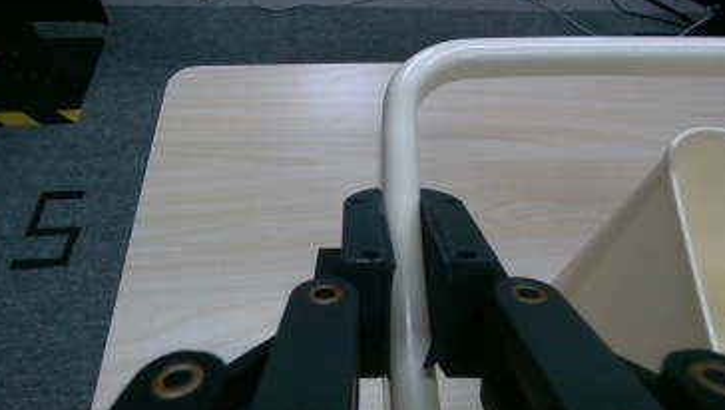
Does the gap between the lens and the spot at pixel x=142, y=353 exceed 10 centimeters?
yes
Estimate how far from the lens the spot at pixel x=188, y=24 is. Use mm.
About 1386 millimeters from the camera.
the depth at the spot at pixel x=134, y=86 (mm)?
It's about 1222 millimeters away.
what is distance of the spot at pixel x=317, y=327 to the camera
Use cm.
Maybe 6.4 centimeters.
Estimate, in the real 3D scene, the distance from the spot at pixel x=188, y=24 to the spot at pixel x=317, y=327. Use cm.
Approximately 156.0 centimeters.
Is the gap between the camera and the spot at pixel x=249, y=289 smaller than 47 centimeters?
yes
